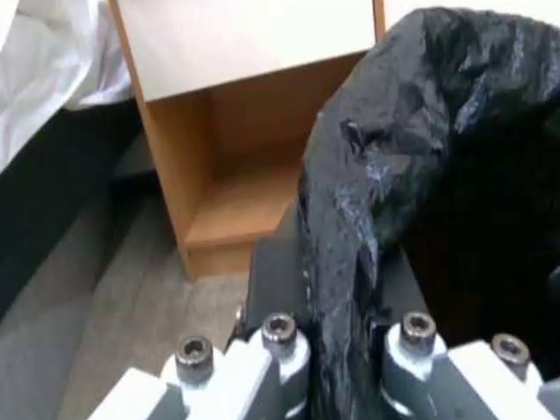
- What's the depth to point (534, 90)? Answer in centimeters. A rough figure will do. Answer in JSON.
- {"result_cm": 15}
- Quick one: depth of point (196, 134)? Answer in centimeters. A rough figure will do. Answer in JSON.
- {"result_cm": 89}
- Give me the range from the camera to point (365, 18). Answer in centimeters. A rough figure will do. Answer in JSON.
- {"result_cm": 60}
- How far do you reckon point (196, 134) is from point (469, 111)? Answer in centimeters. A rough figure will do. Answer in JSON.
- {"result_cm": 79}
